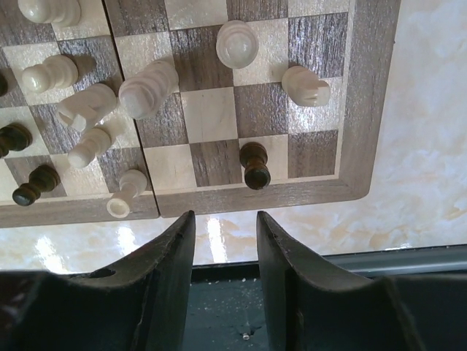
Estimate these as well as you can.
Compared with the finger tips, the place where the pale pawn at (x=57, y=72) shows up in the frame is higher.
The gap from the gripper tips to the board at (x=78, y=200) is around 11 cm.
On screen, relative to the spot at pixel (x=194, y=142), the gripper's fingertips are lower.
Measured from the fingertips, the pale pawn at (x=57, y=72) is 11 cm away.
